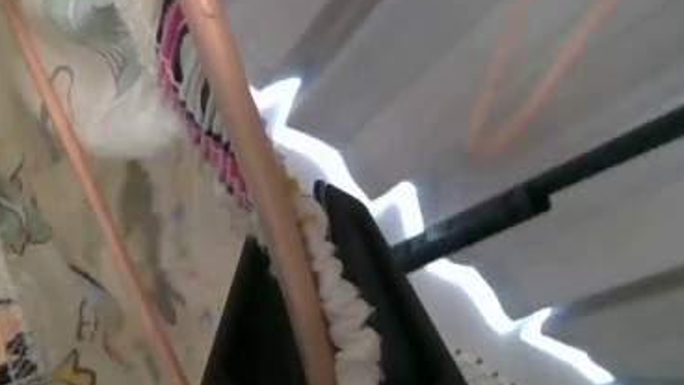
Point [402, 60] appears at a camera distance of 105.9 centimeters.
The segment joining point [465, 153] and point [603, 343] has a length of 62.5 centimeters.
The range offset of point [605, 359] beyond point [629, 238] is 33.8 centimeters.
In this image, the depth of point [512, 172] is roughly 114.4 centimeters.
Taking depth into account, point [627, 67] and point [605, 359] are 84.0 centimeters apart.
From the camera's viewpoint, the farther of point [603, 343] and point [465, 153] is point [603, 343].
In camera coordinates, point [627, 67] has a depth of 92.0 centimeters.
